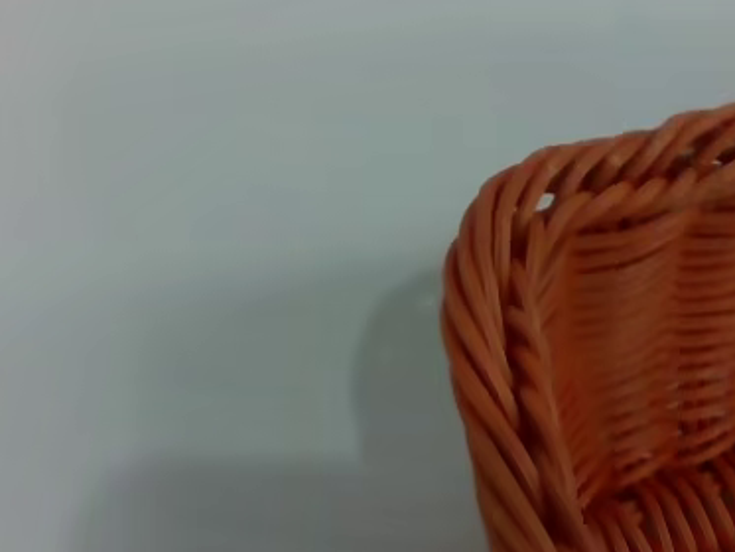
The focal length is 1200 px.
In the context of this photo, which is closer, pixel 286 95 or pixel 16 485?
pixel 16 485

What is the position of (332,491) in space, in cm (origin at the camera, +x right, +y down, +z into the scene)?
(-0.8, 5.0, 27.7)

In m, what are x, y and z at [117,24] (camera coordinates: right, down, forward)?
(-0.070, -0.070, 0.342)

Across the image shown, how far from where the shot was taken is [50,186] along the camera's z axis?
0.312m

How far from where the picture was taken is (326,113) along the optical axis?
0.333 m

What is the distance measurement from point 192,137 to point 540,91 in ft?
0.326

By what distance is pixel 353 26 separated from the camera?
351 millimetres

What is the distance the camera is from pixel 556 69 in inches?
13.74

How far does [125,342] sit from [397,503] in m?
0.077

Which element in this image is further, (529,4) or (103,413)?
(529,4)

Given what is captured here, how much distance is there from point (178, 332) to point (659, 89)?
15.6 cm

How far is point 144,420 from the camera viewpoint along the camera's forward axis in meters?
0.281

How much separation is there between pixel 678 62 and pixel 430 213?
0.306 feet

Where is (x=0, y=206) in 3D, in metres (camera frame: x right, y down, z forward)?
(-0.094, -0.018, 0.308)

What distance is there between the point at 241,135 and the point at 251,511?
107 millimetres

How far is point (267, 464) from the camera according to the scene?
10.98 inches

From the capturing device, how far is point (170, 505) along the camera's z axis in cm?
27.2

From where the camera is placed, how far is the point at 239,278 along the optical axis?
30.4 centimetres

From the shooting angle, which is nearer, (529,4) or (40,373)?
(40,373)

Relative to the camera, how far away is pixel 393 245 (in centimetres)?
31.3

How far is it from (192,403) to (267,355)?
0.87 inches
